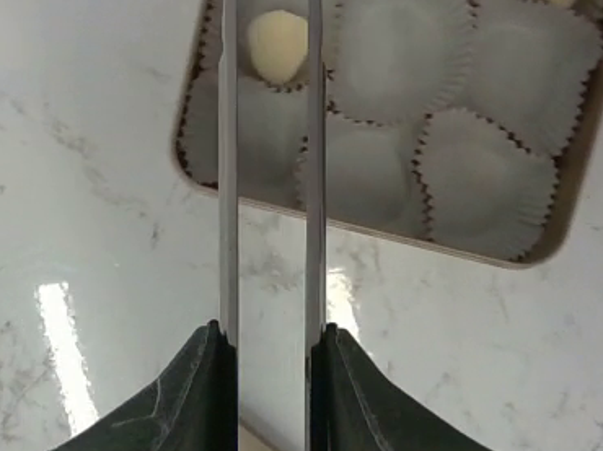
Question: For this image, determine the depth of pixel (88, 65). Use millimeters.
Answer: 332 millimeters

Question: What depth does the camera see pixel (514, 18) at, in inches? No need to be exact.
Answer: 12 inches

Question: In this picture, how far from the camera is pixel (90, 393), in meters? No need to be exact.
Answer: 0.34 meters

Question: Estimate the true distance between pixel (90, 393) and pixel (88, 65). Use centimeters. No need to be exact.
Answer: 18 centimeters

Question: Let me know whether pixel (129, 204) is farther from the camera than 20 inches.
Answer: Nope

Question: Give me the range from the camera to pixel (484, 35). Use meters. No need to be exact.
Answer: 0.31 meters

